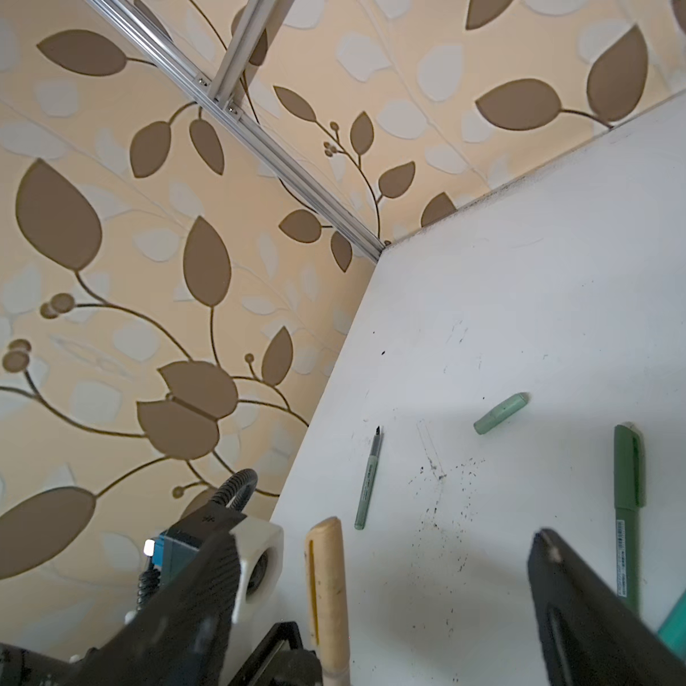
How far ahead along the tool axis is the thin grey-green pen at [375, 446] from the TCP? ~13 inches
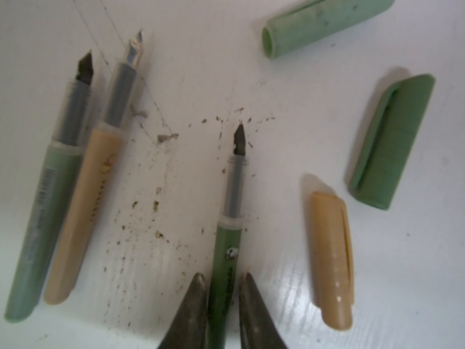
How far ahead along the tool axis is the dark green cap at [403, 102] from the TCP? ~1 inch
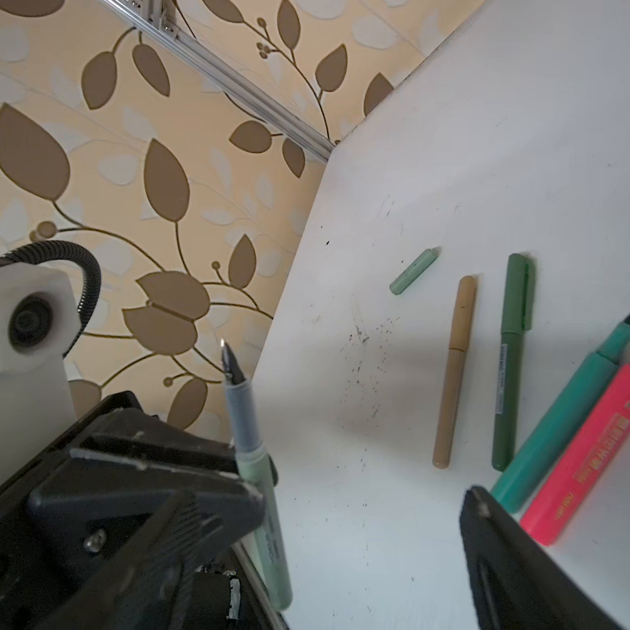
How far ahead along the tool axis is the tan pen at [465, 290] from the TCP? ~8 inches
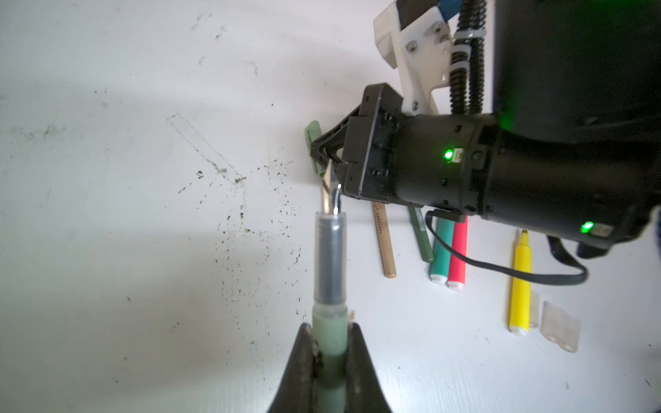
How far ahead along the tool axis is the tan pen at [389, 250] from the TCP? ~5 inches
